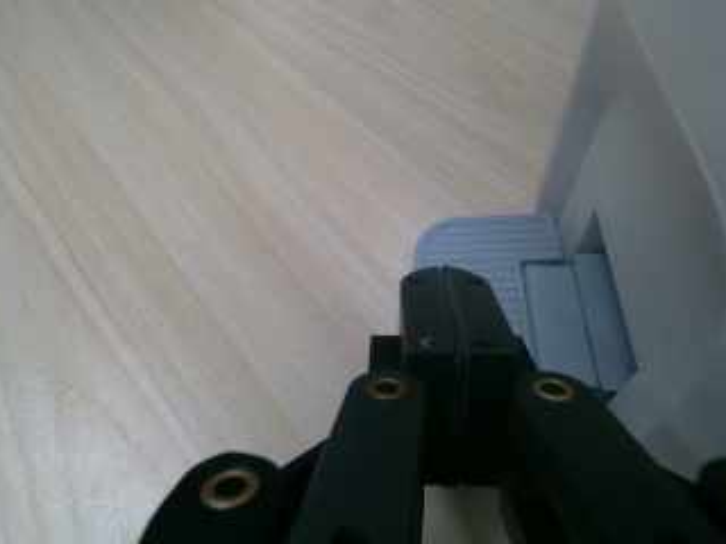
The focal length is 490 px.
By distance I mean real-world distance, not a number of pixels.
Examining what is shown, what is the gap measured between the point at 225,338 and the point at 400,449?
0.264 ft

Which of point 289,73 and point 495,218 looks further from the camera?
point 289,73

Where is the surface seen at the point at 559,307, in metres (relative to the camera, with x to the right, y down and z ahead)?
(0.047, 0.008, 0.115)

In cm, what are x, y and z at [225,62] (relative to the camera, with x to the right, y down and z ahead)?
(-5.6, -8.6, 20.5)

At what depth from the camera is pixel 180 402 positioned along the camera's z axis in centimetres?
11.6

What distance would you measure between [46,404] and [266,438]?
51 mm

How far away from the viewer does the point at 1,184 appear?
0.16m

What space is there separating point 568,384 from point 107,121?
0.585 ft

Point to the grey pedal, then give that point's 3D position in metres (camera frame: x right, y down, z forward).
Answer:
(500,255), at (0.035, -0.004, 0.124)

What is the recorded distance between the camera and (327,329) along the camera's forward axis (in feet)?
0.42

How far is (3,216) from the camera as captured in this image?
151 mm

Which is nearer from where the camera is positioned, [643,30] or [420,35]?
[643,30]

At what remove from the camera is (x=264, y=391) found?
0.386ft

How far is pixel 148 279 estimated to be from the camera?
13.8 centimetres

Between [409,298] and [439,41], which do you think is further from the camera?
[439,41]

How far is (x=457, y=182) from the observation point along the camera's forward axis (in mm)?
162

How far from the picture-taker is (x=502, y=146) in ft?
0.57

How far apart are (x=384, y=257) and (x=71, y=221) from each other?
3.69 inches
